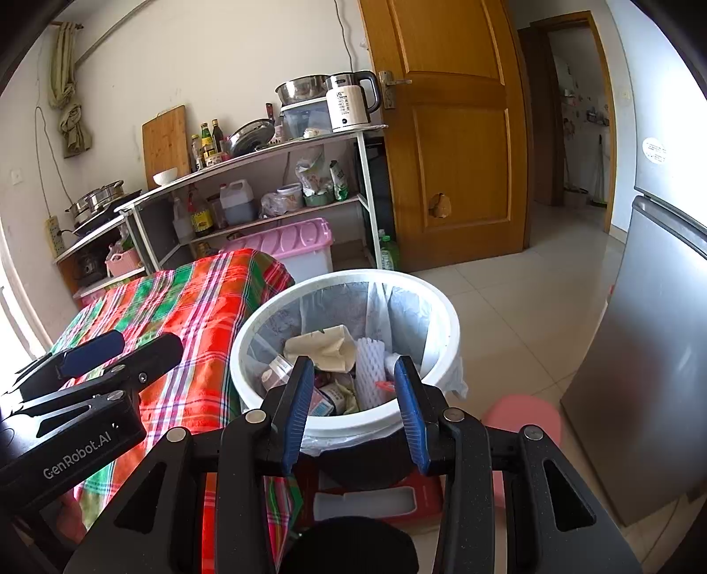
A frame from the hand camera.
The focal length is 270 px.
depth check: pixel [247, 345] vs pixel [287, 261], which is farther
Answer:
Farther: pixel [287, 261]
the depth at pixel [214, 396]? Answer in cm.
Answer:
That's 22.4 centimeters.
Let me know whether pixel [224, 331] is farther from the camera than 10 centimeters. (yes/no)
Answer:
Yes.
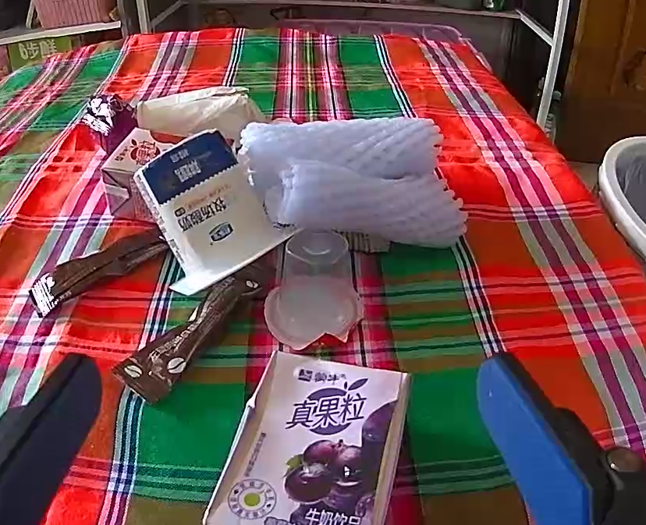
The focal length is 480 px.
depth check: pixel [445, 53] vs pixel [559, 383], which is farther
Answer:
Farther: pixel [445, 53]
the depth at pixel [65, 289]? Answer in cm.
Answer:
That's 22.3 centimeters.
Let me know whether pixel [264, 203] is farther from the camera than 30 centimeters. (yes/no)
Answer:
No.
